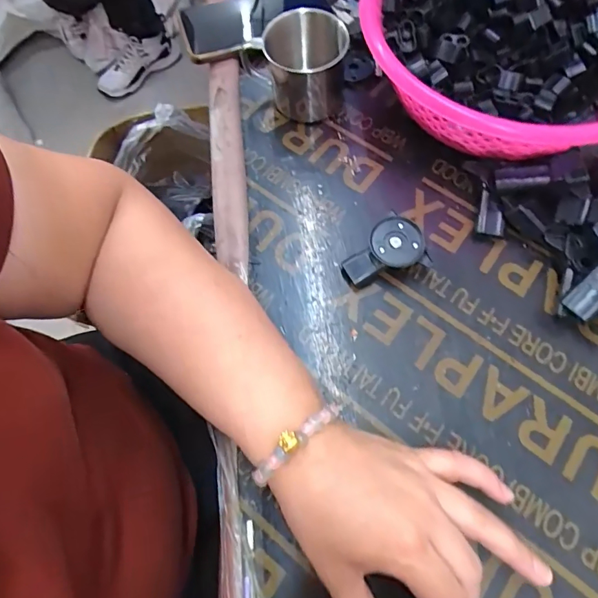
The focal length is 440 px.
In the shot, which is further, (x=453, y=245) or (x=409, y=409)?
(x=453, y=245)

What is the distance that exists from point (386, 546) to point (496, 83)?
14.59 inches

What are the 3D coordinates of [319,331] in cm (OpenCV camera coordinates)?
(1.7, 2.3, 36.0)

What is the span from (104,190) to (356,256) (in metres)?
0.199

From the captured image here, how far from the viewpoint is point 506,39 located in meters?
0.369

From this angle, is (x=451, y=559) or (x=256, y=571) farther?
(x=256, y=571)

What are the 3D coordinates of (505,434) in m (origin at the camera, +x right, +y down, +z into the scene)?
(0.148, 0.094, 0.332)

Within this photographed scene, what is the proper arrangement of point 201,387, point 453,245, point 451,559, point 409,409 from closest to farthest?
point 451,559 < point 201,387 < point 409,409 < point 453,245

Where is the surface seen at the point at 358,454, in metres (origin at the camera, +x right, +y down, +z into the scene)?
(0.037, 0.092, 0.287)

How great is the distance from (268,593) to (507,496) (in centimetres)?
16.4

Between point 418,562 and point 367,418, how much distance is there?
0.104m

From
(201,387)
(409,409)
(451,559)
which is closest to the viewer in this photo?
(451,559)

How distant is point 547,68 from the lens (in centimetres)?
37.7

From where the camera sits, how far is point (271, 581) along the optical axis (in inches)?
12.42

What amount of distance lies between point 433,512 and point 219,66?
423 mm

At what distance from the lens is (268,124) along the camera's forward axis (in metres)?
0.414

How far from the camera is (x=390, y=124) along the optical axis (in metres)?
0.408

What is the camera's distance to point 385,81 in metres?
0.425

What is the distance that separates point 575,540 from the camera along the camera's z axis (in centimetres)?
31.1

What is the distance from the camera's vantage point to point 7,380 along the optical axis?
9.16 inches

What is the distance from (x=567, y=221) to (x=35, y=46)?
1615 mm

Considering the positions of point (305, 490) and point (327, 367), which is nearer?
point (305, 490)

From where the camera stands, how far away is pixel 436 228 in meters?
0.379
